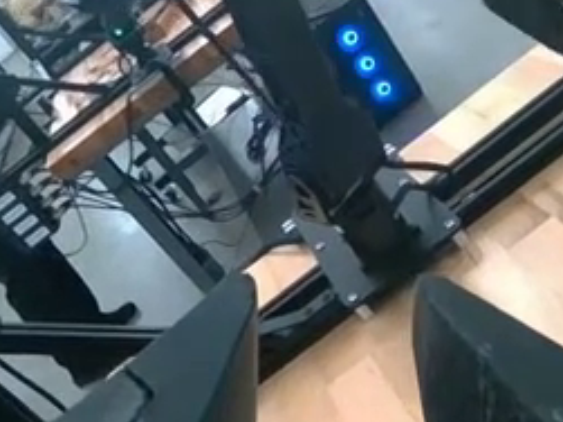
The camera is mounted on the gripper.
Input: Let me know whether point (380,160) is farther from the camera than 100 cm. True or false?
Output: False.
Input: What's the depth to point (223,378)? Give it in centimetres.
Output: 7
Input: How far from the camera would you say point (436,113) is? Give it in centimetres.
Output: 258
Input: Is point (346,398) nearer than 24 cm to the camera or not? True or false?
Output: False.
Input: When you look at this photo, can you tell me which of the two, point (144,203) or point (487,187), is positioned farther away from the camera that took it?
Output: point (144,203)
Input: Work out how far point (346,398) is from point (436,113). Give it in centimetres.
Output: 210
